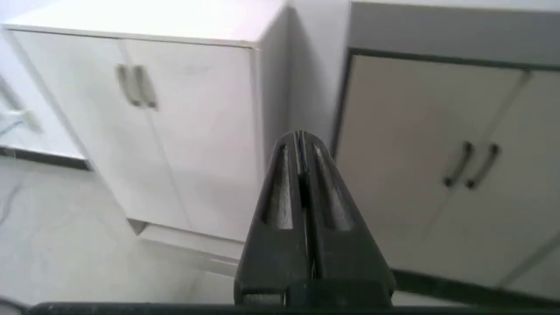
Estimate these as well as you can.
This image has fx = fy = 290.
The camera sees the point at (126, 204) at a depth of one hundred twenty centimetres.
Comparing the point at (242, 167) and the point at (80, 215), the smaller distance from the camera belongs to the point at (242, 167).
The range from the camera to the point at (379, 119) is sixty-three centimetres.
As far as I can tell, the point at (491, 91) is fifty-five centimetres from the camera.
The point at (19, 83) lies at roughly one hundred twenty-one centimetres from the camera.
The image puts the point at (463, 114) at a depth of fifty-nine centimetres.
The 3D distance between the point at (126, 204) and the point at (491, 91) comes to one hundred twenty-seven centimetres.
